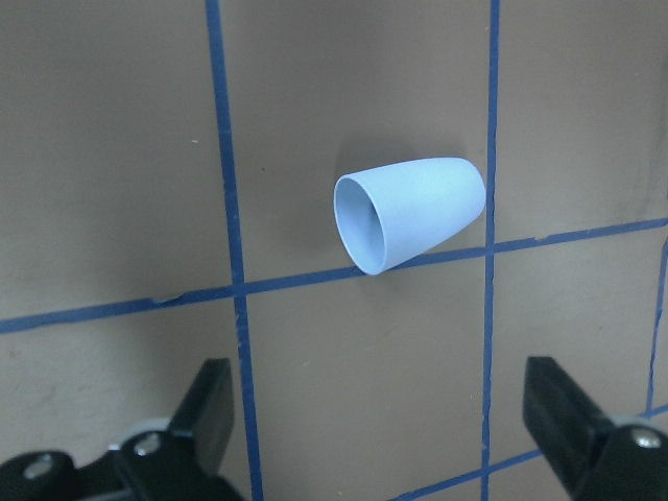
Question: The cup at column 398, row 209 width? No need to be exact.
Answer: 70 millimetres

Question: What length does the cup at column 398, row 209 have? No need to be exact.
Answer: 120 millimetres

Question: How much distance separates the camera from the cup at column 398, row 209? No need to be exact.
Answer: 348 millimetres

